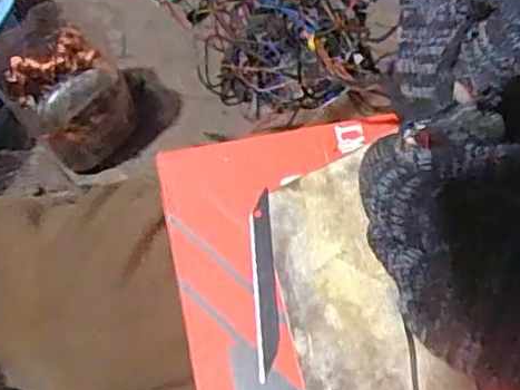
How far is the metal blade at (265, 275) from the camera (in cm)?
29.4
